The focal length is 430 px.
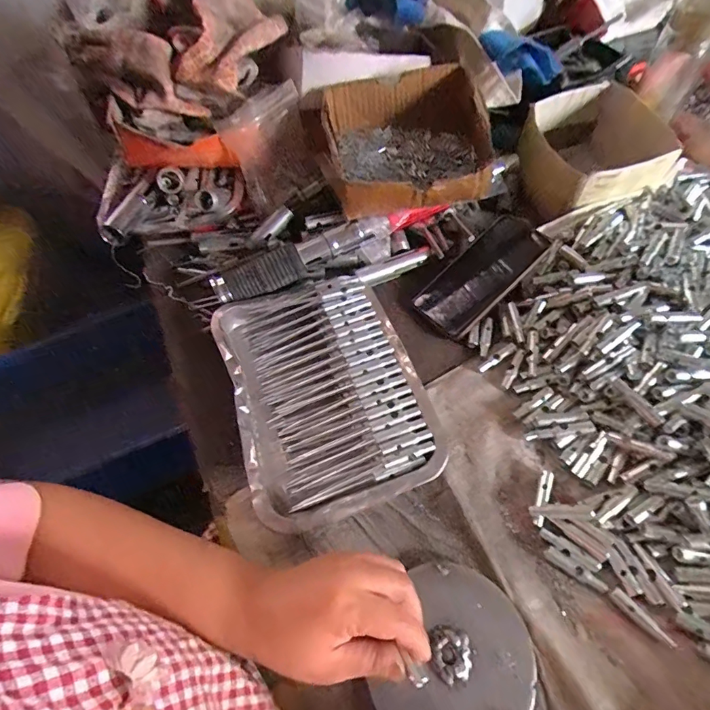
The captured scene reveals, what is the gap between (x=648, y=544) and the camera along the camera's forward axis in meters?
0.374

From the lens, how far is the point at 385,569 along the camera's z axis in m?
0.313

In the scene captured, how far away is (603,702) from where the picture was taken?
1.052 ft

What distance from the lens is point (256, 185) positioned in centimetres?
55.6

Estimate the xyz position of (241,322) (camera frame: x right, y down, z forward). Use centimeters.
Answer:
(-12.6, -3.6, 48.6)

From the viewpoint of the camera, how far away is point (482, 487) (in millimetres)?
408

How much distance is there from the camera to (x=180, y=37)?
51.2cm

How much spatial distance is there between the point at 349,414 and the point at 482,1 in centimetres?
49.4

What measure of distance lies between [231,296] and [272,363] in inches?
3.82

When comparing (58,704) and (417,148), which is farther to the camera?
(417,148)

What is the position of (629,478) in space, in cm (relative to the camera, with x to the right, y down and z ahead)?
(25.0, 11.2, 39.5)

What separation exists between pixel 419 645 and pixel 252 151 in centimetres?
53.1

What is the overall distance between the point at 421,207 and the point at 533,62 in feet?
0.855

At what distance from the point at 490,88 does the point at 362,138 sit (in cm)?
16.7

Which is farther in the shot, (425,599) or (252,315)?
(252,315)

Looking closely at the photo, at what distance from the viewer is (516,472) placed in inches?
16.38

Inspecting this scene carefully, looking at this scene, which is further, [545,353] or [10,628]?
[545,353]

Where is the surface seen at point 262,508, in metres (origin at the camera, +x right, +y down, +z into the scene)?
(-0.080, 0.132, 0.375)

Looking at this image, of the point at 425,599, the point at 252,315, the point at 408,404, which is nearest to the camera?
the point at 425,599

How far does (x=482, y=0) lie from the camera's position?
499 millimetres

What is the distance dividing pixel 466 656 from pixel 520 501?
13.5 cm

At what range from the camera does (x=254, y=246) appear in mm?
542

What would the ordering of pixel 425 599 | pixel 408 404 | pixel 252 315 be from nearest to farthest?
pixel 425 599 → pixel 408 404 → pixel 252 315
